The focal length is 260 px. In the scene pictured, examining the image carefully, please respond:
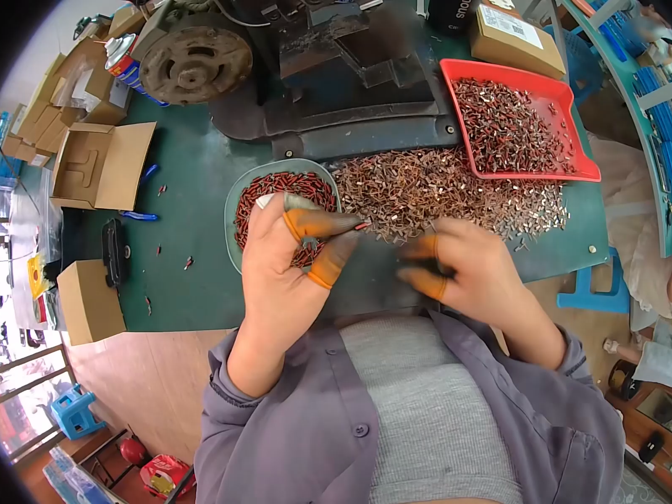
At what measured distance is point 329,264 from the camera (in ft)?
0.599

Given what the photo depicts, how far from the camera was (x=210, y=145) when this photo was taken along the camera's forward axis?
0.995 ft

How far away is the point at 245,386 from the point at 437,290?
207 mm

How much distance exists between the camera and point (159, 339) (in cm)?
111.3

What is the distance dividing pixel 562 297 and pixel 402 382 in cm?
127.1

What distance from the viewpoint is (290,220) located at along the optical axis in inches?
6.51

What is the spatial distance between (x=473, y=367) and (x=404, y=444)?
9.0 cm

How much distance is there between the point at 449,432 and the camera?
13.7cm

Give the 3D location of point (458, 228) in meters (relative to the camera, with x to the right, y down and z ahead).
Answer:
(0.104, -0.021, 0.202)

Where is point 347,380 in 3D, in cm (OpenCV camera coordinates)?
(0.9, 11.7, 21.6)

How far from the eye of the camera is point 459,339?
21.9cm

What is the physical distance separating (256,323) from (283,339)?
2.5 cm

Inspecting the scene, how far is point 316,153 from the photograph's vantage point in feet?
0.908

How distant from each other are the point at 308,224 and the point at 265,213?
37 millimetres

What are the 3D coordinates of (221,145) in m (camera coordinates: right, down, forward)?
(-0.156, -0.143, 0.303)

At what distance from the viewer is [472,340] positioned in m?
0.212

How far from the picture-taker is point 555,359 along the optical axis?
0.644ft
